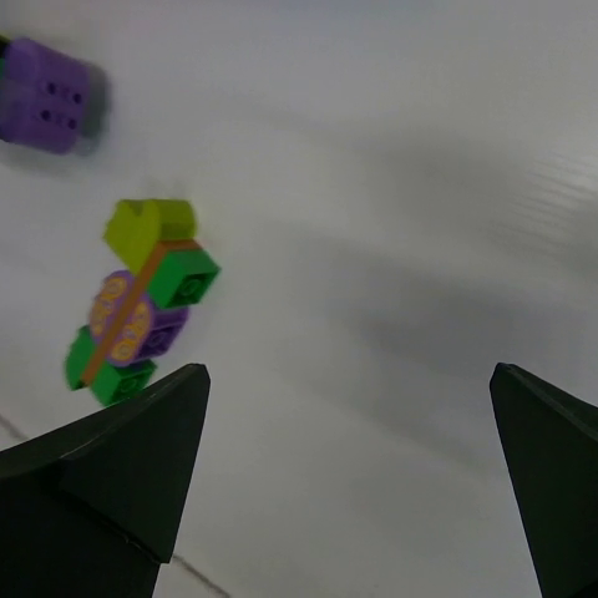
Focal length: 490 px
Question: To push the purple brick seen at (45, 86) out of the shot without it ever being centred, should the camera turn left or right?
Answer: Right.

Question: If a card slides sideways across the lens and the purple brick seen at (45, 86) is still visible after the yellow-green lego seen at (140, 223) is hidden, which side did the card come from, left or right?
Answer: Right.

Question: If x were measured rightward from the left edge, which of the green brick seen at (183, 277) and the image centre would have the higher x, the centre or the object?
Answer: The centre.

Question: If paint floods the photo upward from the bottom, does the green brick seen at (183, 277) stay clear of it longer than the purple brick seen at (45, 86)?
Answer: No.

